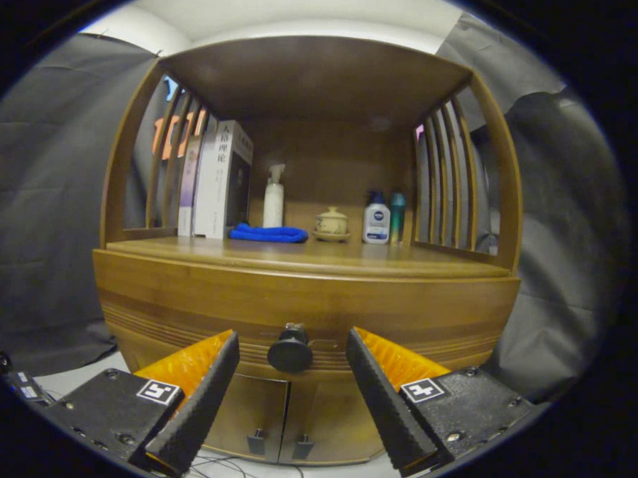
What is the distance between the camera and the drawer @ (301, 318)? The distance between the lens and the drawer @ (301, 318) is 0.201 meters.
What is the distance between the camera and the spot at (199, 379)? The distance between the lens and the spot at (199, 379) is 0.074 meters.
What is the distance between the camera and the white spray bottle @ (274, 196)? The distance between the lens and the white spray bottle @ (274, 196) is 0.495 meters.
